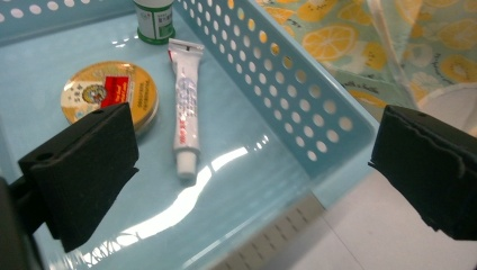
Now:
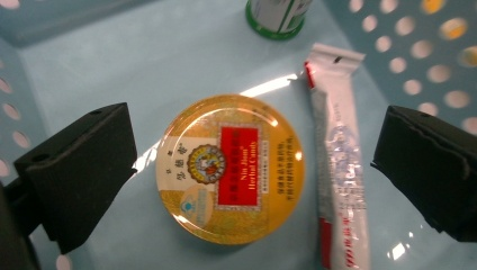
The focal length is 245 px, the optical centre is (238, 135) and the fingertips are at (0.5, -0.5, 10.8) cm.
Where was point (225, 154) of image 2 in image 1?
[107, 89]
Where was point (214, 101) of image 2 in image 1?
[102, 64]
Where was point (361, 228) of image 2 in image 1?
[193, 126]
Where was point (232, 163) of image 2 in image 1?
[111, 93]
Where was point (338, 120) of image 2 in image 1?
[183, 75]
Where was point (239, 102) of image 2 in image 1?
[118, 64]
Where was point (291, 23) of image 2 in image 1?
[161, 32]
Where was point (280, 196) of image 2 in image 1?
[139, 108]
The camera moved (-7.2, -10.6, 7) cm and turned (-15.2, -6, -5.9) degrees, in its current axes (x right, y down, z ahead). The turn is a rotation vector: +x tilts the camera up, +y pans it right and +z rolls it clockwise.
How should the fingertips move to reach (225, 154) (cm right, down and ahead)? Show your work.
In image 1: (107, 89)
Lens distortion: small
Without the rotation = (107, 89) rotated by (15.2, 6, 5.9) degrees = (137, 8)
Parallax in y = 8 - 154 = -146 px
Pixels from centre = 8 - 135 = -127 px
Depth = (focal length * move down - pixels from centre * move ahead) / parallax = (245 * (-10.6) - (-127) * 7) / (-146) = (-2597 - (-889)) / (-146) = -1708 / (-146) = 11.7 cm
Right of the camera = (x - centre x) * depth / focal length = (225 - 238) * 11.7 / 245 = -0.6 cm
Down from the camera = (y - centre y) * depth / focal length = (154 - 135) * 11.7 / 245 = 0.9 cm
From the fingertips = (right, down, depth) - fingertips = (-0.6, 0.9, 11.7) - (0.5, -0.5, 10.8) = (-1.1, 1.4, 0.9) cm
Between the fingers? maybe
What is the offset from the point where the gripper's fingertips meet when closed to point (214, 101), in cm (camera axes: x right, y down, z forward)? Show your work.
In image 1: (102, 64)
Lens distortion: small
Without the rotation = (102, 64) rotated by (15.2, 6, 5.9) degrees = (131, -22)
Parallax in y = -22 - 101 = -123 px
Pixels from centre = -22 - 135 = -157 px
Depth = (focal length * move down - pixels from centre * move ahead) / parallax = (245 * (-10.6) - (-157) * 7) / (-123) = (-2597 - (-1099)) / (-123) = -1498 / (-123) = 12.2 cm
Right of the camera = (x - centre x) * depth / focal length = (214 - 238) * 12.2 / 245 = -1.2 cm
Down from the camera = (y - centre y) * depth / focal length = (101 - 135) * 12.2 / 245 = -1.7 cm
From the fingertips = (right, down, depth) - fingertips = (-1.2, -1.7, 12.2) - (0.5, -0.5, 10.8) = (-1.7, -1.2, 1.4) cm
Between the fingers? no
